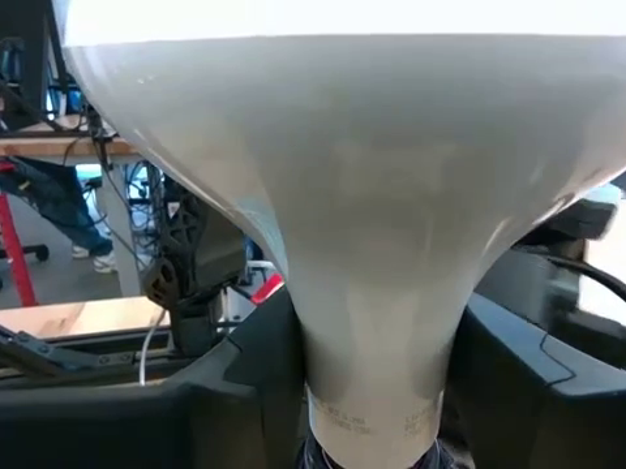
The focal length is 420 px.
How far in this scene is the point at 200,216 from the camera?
388mm

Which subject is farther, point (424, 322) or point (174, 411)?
point (424, 322)

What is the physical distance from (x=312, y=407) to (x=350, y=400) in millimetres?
14

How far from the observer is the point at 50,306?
1.953 feet

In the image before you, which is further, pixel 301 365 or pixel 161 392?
pixel 301 365

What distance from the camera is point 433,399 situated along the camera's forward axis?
8.7 centimetres

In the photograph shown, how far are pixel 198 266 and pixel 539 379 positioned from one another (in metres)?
0.362

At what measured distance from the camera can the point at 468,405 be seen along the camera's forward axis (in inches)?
3.29

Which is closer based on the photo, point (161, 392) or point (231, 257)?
point (161, 392)

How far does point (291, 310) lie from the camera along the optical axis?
8.7 centimetres

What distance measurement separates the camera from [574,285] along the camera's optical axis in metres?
0.161

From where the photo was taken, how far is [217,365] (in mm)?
65

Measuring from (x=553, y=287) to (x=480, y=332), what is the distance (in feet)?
0.347

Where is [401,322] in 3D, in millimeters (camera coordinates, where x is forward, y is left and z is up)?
(71, -15, -15)

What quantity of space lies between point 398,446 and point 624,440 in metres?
0.053

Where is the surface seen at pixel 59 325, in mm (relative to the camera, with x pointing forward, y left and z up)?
(551, 316, -113)

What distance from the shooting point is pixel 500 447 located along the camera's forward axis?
0.071 meters
